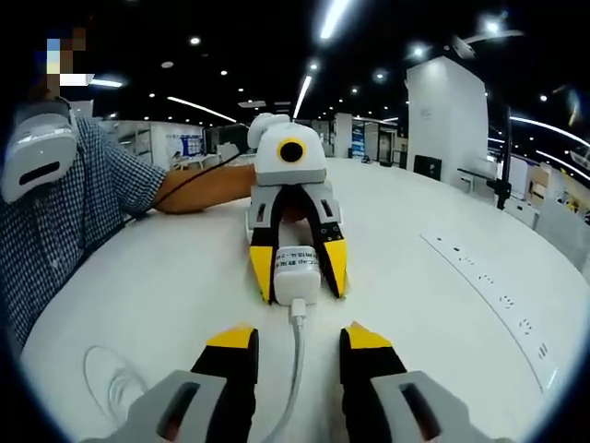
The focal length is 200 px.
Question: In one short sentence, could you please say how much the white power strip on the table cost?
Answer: I'm sorry, but I can't tell its price from the photo.

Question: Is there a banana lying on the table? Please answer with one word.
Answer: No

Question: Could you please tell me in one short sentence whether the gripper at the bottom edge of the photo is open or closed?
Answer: The gripper at the bottom edge is open.

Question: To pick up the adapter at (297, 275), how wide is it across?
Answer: About 3 cm, judging by the image.

